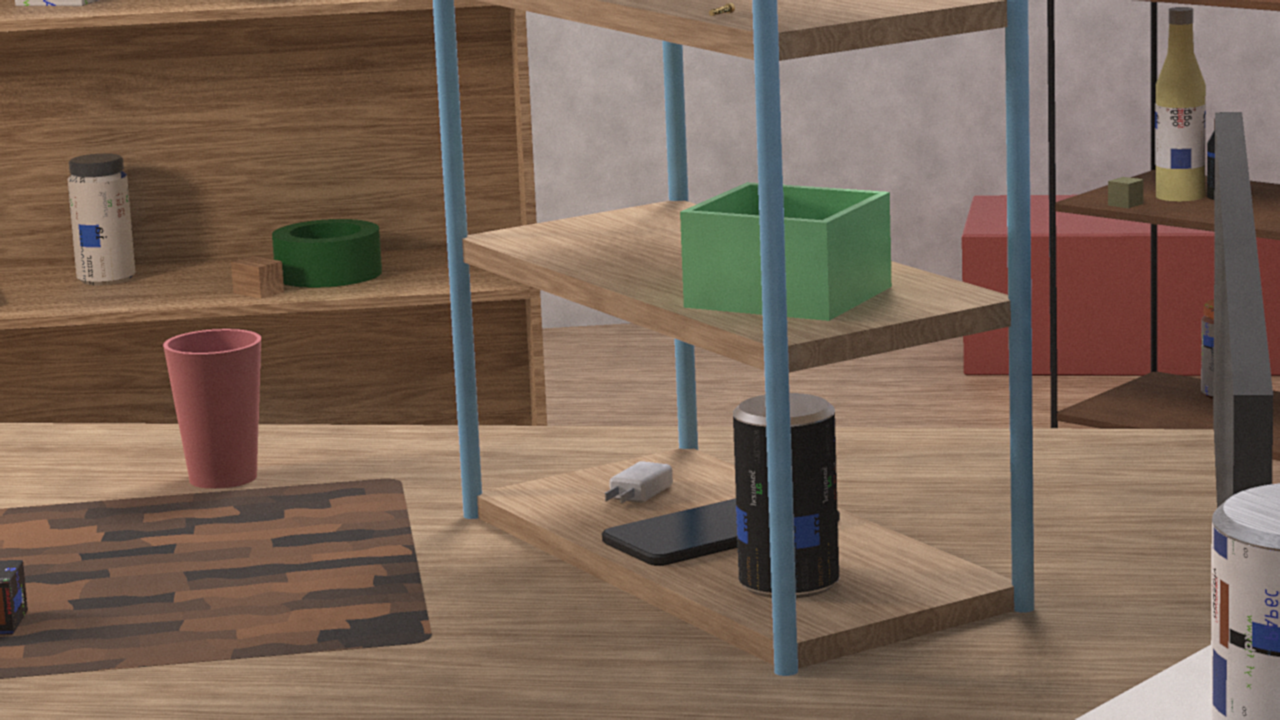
**Question:** the depth at the charger at 640,482?
1) 4.4 feet
2) 7.3 feet
**Answer:** 2)

**Question:** the depth at the can at 806,495?
1) 6.6 feet
2) 4.1 feet
3) 2.5 feet
**Answer:** 1)

**Question:** the depth at the spot at pixel 1040,317?
1) 8.7 feet
2) 16.7 feet
**Answer:** 2)

**Question:** the depth at the cup at 217,404?
1) 3.2 feet
2) 7.7 feet
3) 5.0 feet
4) 11.9 feet
**Answer:** 2)

